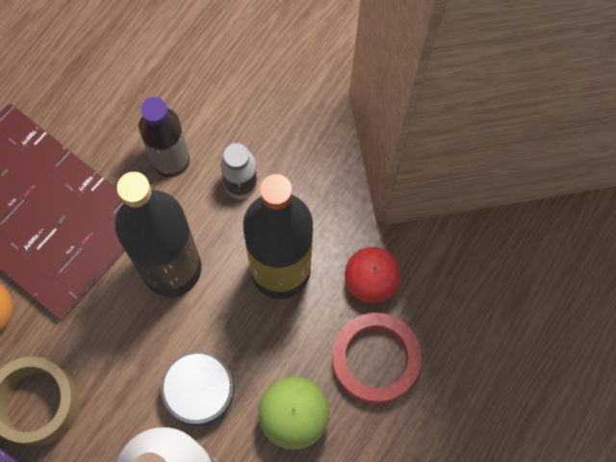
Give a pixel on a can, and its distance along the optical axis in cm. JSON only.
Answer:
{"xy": [197, 388], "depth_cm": 113.3}

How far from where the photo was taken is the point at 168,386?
1134 millimetres

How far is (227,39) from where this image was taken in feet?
4.292

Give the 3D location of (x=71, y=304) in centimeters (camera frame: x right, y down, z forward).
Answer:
(-29.0, 9.0, 118.1)

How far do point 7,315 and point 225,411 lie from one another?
0.936ft

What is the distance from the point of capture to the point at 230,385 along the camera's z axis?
113.6cm

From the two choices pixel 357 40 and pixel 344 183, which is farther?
pixel 344 183

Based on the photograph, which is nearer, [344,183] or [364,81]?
[364,81]

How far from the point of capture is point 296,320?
1.194 m

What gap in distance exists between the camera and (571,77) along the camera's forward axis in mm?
887

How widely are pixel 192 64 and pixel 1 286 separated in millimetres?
385

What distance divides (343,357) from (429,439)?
0.142 m

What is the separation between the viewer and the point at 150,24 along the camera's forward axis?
1314 mm

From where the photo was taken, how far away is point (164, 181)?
4.090 feet

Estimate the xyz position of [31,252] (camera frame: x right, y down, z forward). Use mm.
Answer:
(-345, 27, 1200)

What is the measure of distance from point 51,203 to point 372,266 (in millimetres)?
414

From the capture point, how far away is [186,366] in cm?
114.1

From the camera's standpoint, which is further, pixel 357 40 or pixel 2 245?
pixel 2 245
